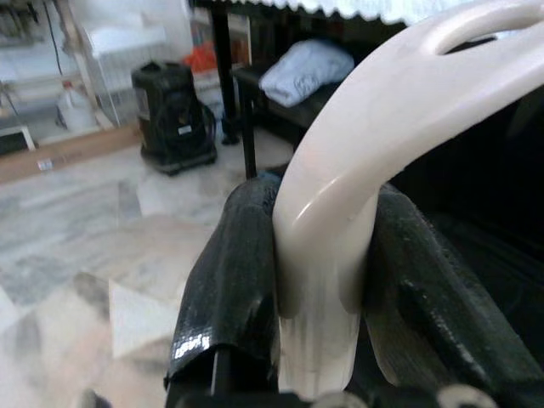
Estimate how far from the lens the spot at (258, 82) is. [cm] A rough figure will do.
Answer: 102 cm
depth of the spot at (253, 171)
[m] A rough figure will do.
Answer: 1.32 m
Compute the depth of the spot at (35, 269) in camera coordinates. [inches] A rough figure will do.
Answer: 41 in
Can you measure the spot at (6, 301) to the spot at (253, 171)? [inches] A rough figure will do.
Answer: 34 in
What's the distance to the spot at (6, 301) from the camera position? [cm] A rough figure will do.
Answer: 95 cm
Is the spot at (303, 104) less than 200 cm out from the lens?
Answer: yep
